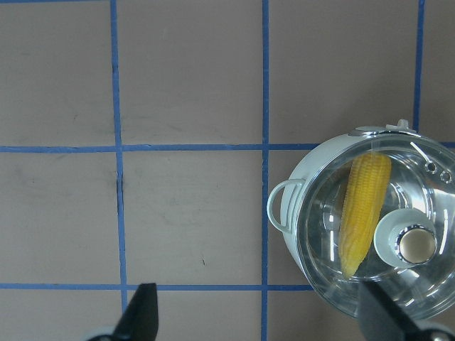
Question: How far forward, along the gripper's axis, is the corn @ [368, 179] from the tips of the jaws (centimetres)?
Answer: 28.8 cm

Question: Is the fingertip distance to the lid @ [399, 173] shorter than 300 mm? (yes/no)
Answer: no

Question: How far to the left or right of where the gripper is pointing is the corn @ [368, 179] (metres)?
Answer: 0.176 m to the right

